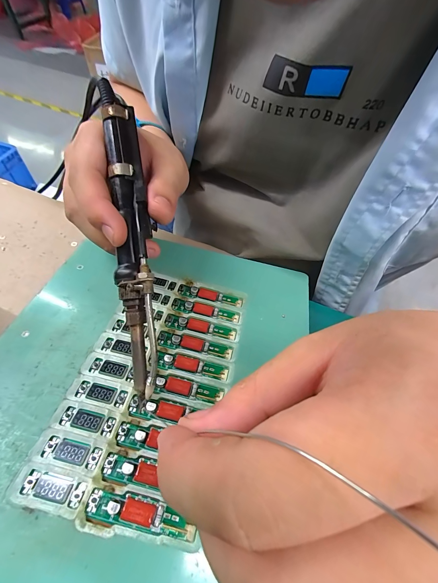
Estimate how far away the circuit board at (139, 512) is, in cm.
13.7
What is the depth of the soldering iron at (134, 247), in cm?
16.7
